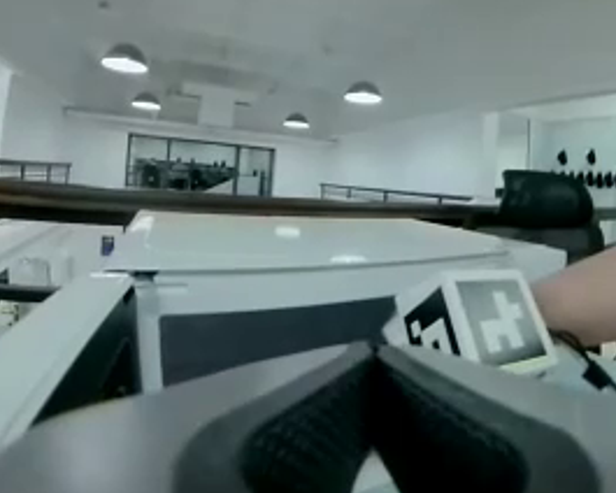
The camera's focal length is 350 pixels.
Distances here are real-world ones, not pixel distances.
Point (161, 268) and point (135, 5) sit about 487.4 centimetres from each other.
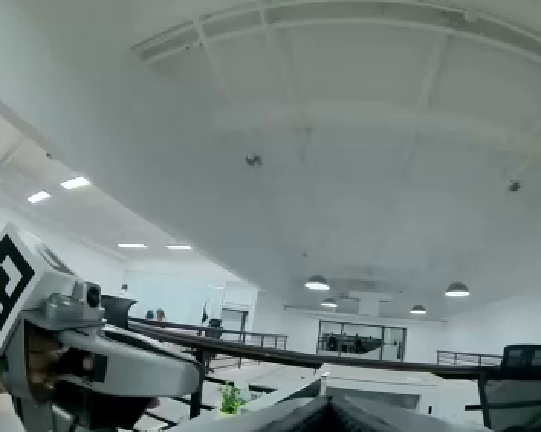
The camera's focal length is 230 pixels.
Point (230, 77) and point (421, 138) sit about 222.8 centimetres from each other.
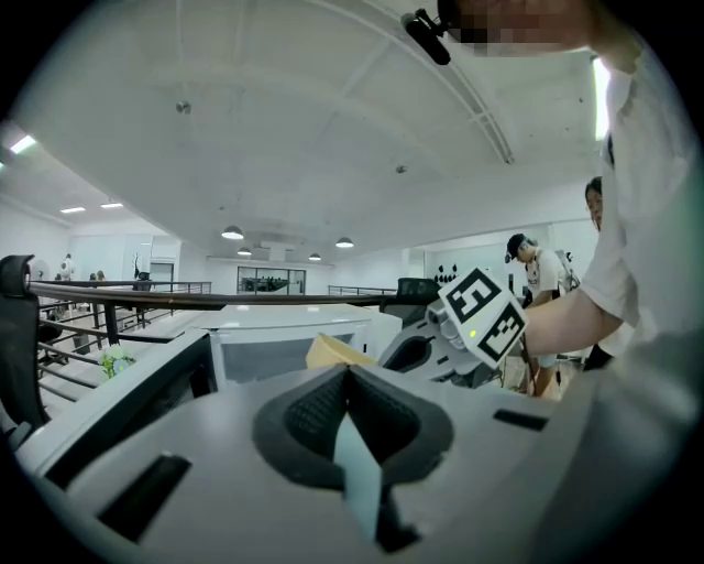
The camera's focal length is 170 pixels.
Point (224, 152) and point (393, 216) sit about 406.4 centimetres from each other.
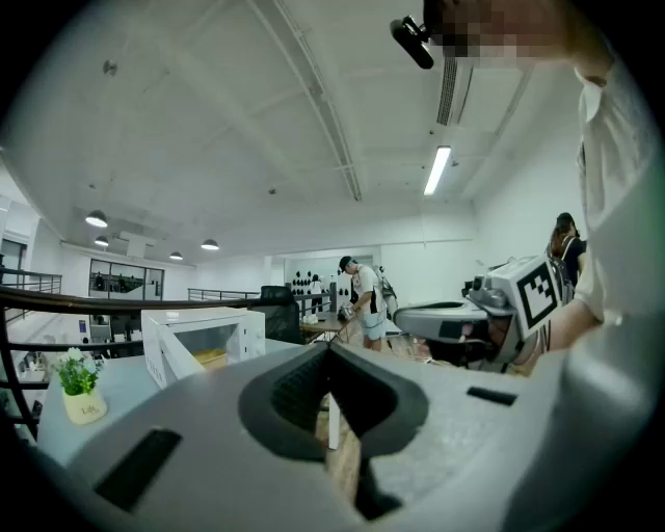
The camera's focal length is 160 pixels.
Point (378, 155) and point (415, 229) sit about 192.8 centimetres from each other.
